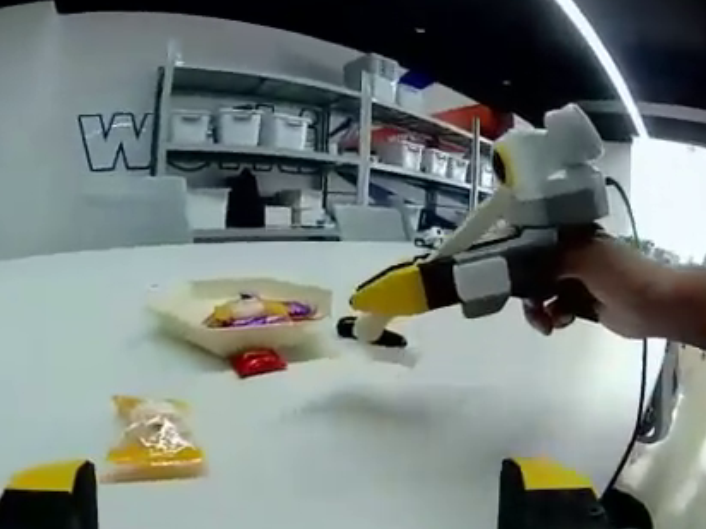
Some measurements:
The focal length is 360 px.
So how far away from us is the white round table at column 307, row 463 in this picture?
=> 182 mm.
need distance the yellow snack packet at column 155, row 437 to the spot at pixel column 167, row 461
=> 19 mm.
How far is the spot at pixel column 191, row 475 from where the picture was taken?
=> 154 mm.
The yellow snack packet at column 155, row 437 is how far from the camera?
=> 161 mm.
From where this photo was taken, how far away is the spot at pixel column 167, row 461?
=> 149 mm.
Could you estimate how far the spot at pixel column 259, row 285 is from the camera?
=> 487 mm.
